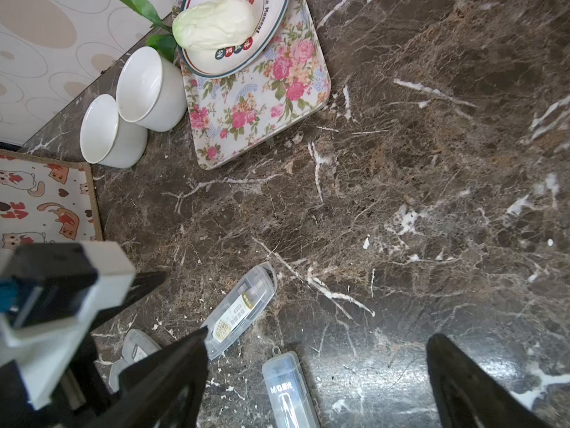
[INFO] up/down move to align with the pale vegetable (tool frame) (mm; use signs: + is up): 151
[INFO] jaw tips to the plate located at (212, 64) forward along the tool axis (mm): 338
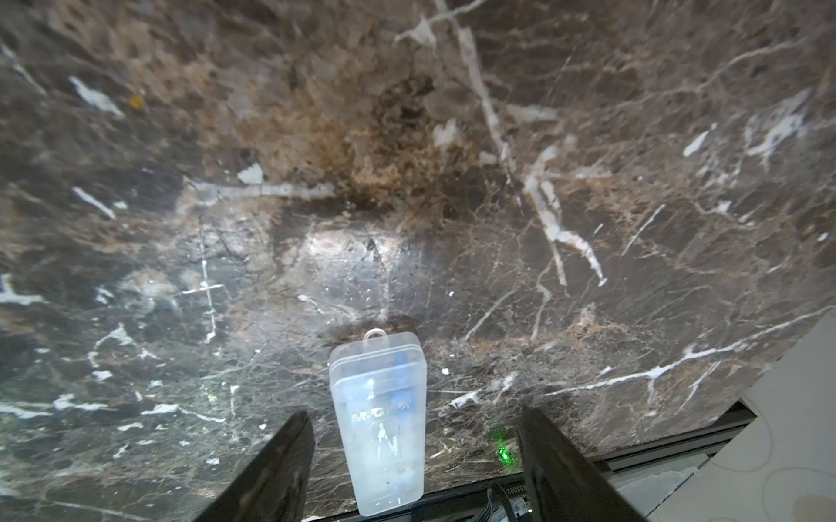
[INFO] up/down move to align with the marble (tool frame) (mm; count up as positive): 62
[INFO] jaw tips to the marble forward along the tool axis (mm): 53
